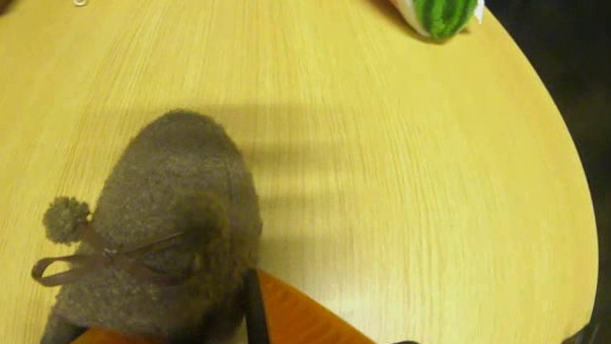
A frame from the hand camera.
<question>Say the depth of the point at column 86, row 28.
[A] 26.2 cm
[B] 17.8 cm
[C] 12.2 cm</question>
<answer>[A] 26.2 cm</answer>
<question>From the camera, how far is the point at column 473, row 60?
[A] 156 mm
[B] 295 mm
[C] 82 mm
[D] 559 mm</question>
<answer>[B] 295 mm</answer>
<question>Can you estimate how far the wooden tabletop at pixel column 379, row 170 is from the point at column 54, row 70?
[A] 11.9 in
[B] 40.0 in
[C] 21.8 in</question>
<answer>[A] 11.9 in</answer>
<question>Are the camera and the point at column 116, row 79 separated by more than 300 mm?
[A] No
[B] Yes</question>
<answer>[A] No</answer>
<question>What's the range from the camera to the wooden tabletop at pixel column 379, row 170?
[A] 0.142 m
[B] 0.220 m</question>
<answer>[B] 0.220 m</answer>
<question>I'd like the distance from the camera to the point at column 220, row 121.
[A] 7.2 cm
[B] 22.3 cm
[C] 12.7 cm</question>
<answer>[B] 22.3 cm</answer>
